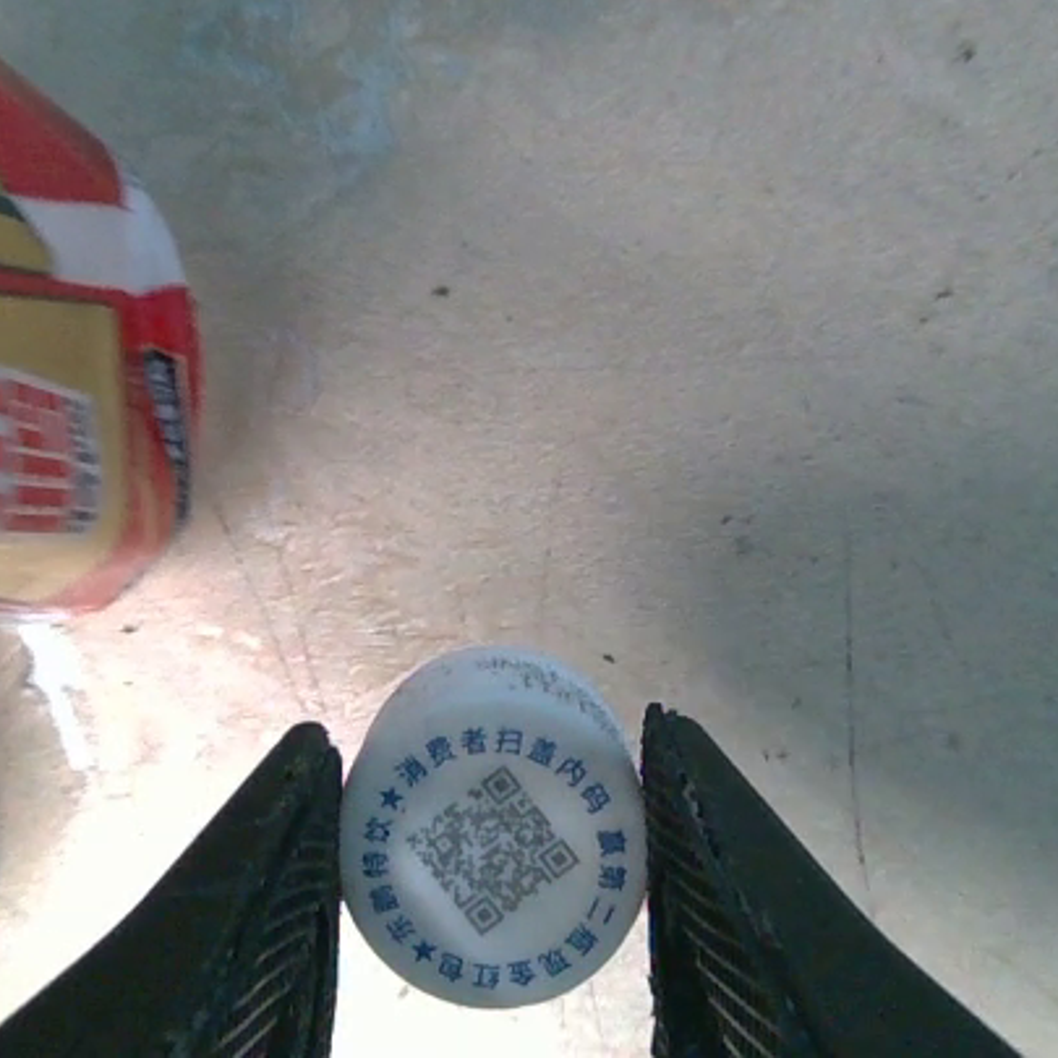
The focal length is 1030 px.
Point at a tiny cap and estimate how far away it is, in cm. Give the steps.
Position in the image: (492, 821)
Edge pixels: (493, 649), (493, 1007)
Apparent size = 1007 - 649 = 358 px
Actual size ~ 3.1 cm
Distance from the camera = focal length * actual size / apparent size = 1030 * 3.1 / 358 = 8.9 cm
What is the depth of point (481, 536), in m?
0.17
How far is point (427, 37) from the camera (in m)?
0.17
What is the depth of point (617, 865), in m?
0.09
